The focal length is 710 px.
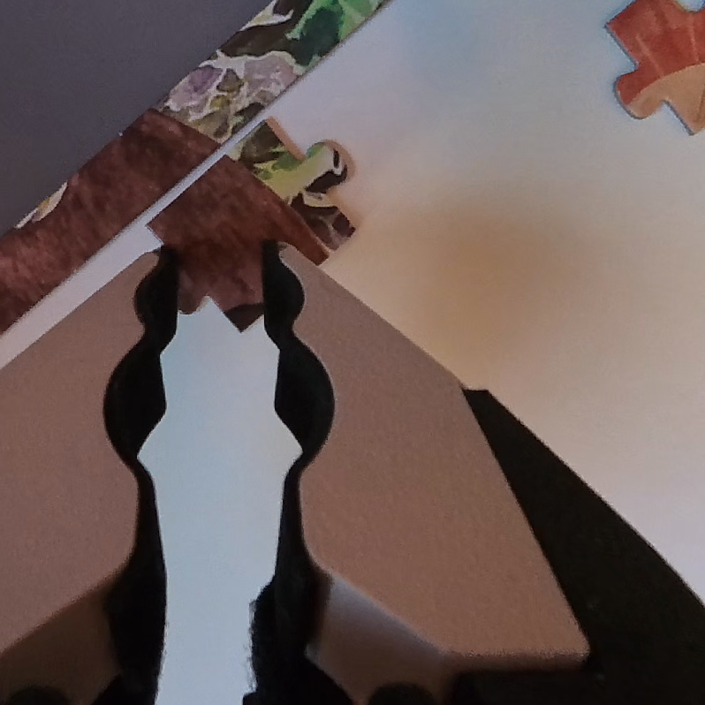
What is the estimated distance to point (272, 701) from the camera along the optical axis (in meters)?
0.17

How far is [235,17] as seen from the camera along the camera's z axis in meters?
0.15

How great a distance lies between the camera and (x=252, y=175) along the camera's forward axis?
15.3 centimetres

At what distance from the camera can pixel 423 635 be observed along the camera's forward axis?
0.227 ft

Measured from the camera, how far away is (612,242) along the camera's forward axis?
171mm

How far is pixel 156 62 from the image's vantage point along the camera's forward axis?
0.478 ft

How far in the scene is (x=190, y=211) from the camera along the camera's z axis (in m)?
0.15

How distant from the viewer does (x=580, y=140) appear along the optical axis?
166 millimetres
